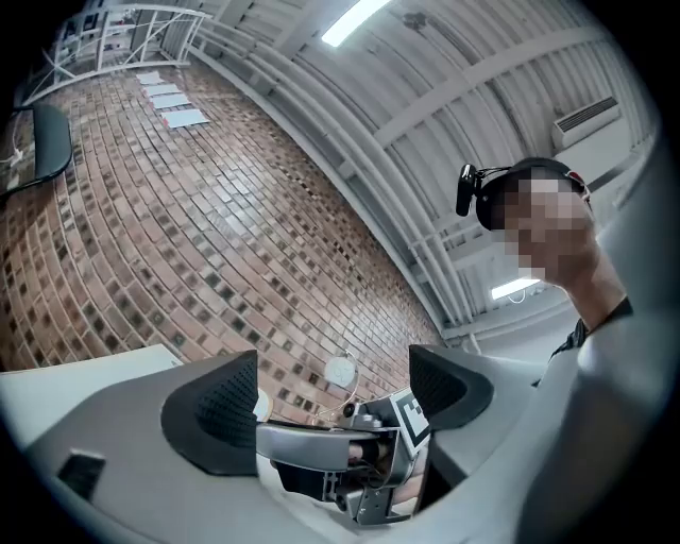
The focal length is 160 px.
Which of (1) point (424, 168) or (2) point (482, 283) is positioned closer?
(1) point (424, 168)

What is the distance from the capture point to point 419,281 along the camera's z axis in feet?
7.027

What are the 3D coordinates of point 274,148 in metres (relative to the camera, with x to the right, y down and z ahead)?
(-0.478, -0.939, 1.054)

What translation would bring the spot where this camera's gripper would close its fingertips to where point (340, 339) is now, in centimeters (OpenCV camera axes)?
(2.2, 35.6, 73.9)

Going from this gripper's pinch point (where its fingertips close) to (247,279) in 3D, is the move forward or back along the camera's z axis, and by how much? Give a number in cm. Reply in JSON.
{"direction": "forward", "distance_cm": 51.5}

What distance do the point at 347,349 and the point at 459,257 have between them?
1877 millimetres

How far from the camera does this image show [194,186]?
561 millimetres

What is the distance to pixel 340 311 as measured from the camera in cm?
92.7

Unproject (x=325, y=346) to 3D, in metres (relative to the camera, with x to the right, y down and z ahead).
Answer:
(-0.048, 0.413, 0.767)

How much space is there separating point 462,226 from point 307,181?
192.8 centimetres

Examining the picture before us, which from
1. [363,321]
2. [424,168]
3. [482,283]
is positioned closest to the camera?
[363,321]

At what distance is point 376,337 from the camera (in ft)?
3.520

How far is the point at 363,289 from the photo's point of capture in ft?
3.814

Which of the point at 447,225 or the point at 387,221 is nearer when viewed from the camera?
the point at 447,225

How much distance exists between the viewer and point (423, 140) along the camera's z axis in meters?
1.345

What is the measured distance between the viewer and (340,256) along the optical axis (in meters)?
1.112

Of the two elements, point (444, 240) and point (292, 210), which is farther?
point (444, 240)

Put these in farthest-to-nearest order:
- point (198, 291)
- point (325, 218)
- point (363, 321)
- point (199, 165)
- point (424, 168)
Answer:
point (424, 168) > point (325, 218) > point (363, 321) > point (199, 165) > point (198, 291)

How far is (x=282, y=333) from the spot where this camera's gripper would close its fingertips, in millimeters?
631

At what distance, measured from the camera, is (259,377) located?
0.508 metres

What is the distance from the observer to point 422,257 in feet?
5.903

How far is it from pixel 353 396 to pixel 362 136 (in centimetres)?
202.4

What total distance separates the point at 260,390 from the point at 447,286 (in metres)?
2.189

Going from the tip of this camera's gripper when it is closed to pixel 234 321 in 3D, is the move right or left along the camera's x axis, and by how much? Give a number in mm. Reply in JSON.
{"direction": "left", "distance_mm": 390}

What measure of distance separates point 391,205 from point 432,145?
86.7 cm

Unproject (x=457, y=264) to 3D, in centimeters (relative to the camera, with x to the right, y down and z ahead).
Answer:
(158.3, -3.2, 177.8)

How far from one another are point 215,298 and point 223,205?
1.438 ft
